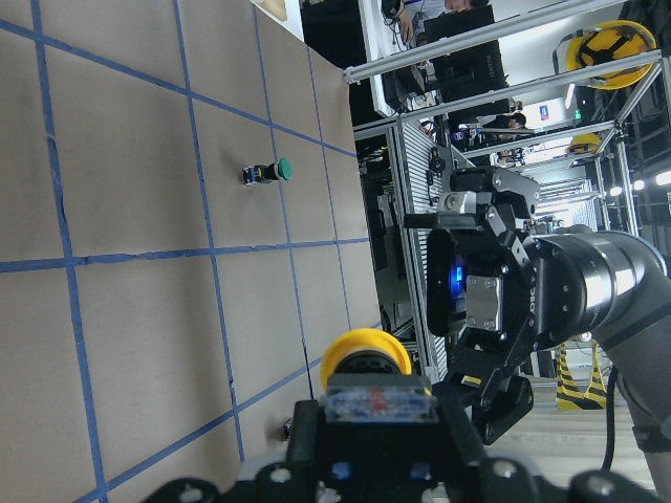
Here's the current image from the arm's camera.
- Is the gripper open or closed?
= Can't tell from this view
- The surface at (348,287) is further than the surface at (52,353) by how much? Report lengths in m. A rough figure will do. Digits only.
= 0.72
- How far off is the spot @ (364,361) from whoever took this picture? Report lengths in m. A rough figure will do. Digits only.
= 0.19
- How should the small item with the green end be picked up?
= Grip it gently across its narrow middle so it doesn't roll away.
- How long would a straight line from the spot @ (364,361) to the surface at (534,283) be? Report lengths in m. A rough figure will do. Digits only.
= 0.12
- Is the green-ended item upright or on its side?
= On its side
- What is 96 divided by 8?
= 12
